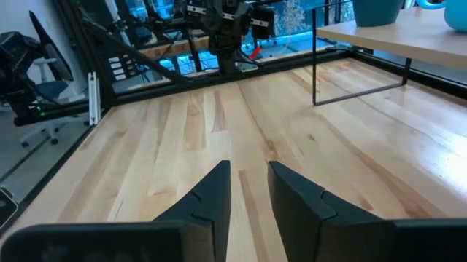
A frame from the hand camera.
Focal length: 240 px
Only counting the approach direction, the bright blue mug seen at column 454, row 20 is forward of the fingertip plane by 164 millimetres.
Compared with the jaws, the bright blue mug seen at column 454, row 20 is off to the right.
Aligning the fingers with the bright blue mug seen at column 454, row 20, as seen in the wrist camera, takes a vertical move of 76 millimetres up.
